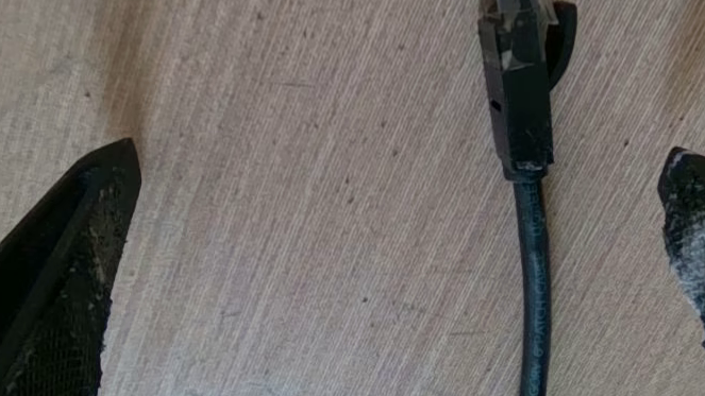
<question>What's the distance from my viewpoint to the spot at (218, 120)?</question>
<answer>About 0.126 metres</answer>
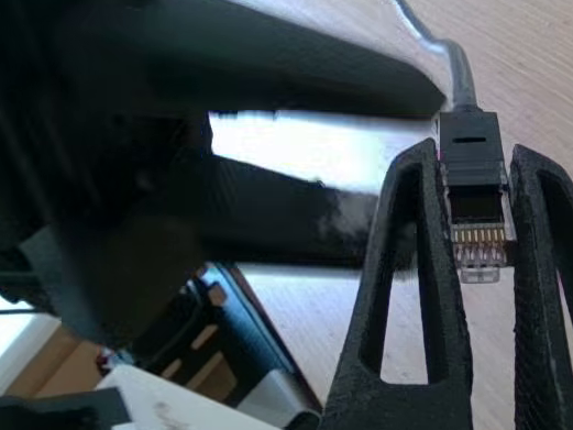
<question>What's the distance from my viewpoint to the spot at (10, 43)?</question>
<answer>About 0.146 metres</answer>
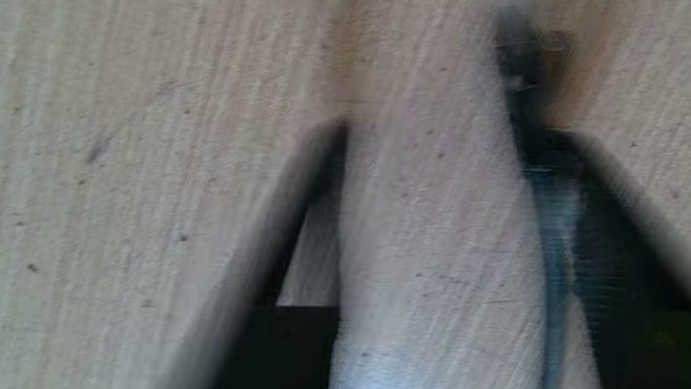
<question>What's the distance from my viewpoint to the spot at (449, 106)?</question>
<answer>About 0.122 metres</answer>
